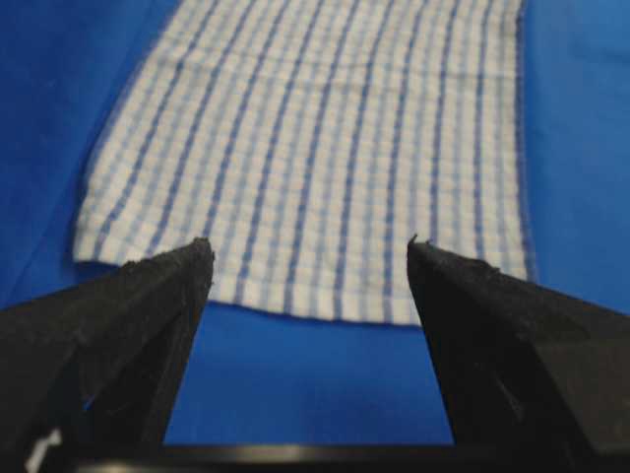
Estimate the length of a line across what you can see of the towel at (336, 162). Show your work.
Real size ≈ 27.0 cm
Edges: (90, 162), (523, 162)
Apparent size = 523 - 90 = 433 px
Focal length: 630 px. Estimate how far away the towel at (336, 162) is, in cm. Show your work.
Depth = focal length · real size / apparent size = 630 · 27.0 / 433 = 39.3 cm
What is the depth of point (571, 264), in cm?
35.0
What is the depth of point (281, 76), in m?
0.438
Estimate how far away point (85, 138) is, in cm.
39.6
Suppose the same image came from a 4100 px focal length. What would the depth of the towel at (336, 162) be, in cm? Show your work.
Depth = focal length · real size / apparent size = 4100 · 27.0 / 433 = 255.7 cm
